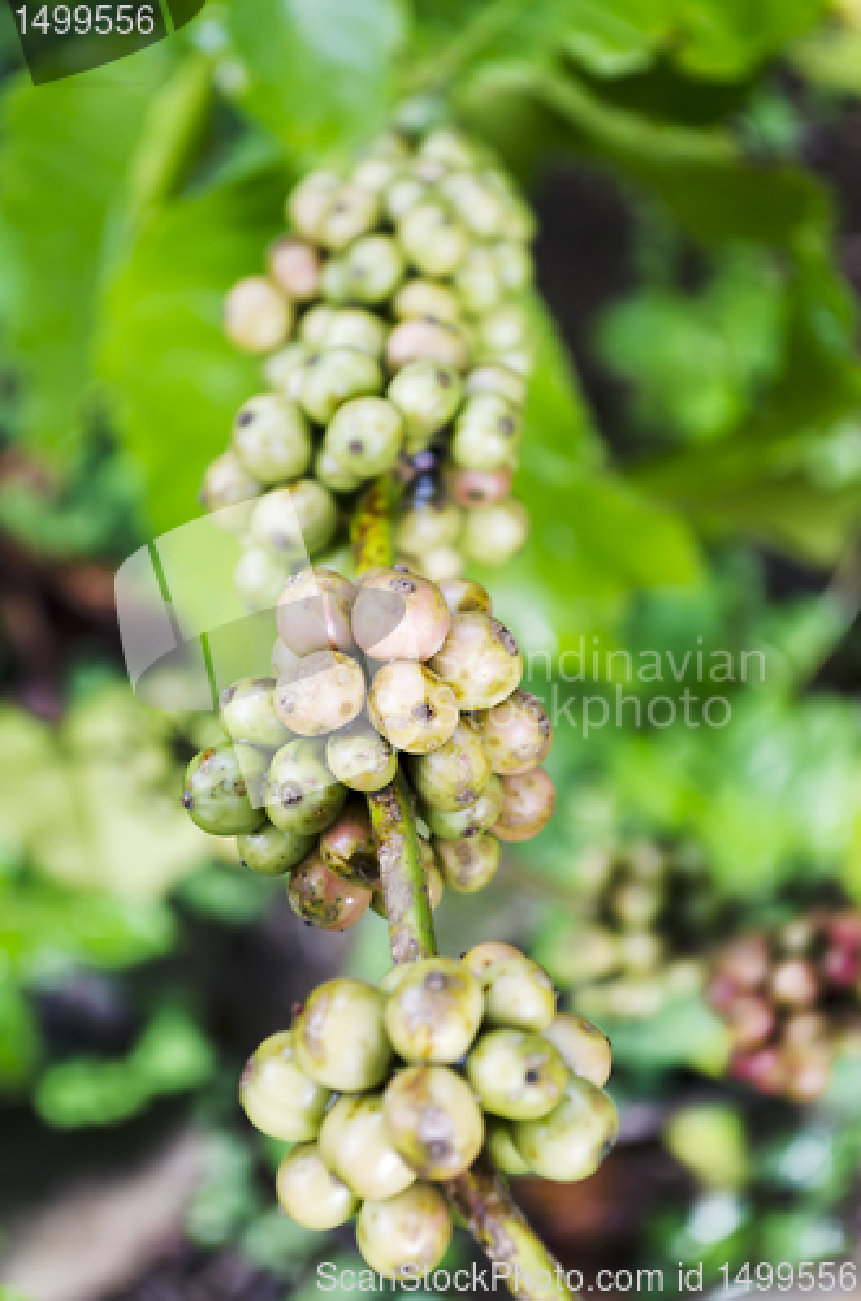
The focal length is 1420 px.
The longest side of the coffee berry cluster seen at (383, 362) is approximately 3.1 in.
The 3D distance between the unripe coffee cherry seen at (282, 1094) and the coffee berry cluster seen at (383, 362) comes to 4.4 in.
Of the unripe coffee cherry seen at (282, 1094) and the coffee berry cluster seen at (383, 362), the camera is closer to the unripe coffee cherry.
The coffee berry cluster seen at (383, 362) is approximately 1.9 in in width.
